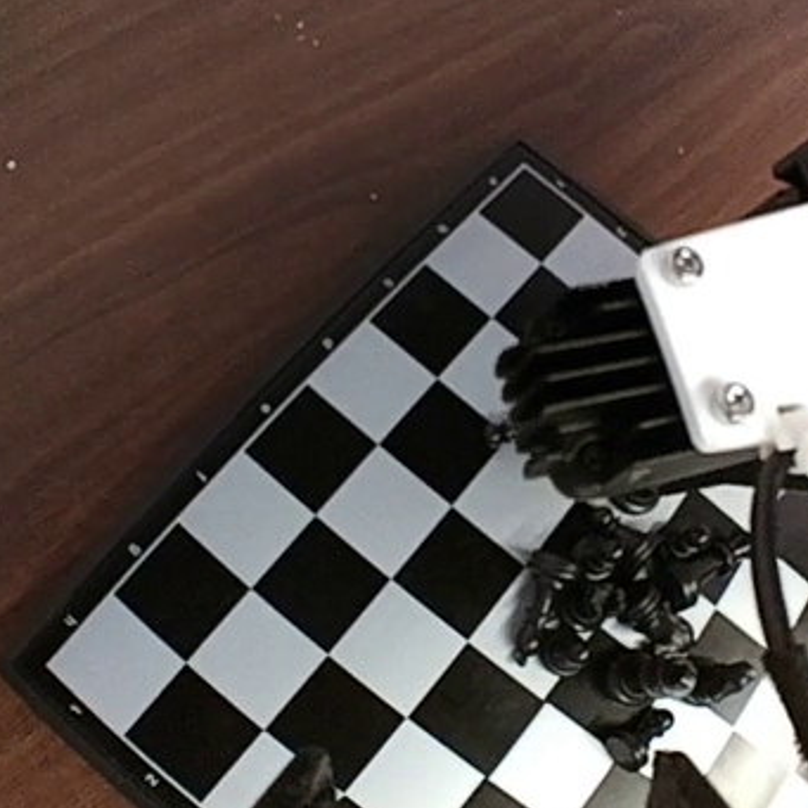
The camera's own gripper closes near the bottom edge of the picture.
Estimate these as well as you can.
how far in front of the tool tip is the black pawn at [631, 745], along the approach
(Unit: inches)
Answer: 4.0 in.
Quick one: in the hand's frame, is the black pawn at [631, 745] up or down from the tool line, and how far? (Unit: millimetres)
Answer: It's 117 mm down.
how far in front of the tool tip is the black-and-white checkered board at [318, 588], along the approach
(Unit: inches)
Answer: 5.1 in.
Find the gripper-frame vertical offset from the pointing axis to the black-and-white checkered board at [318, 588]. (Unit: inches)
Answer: Move the gripper 2.9 in down.
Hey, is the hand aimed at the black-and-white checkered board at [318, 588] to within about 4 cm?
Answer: No.
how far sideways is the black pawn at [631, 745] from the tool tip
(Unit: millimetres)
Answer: About 44 mm to the right, I think.
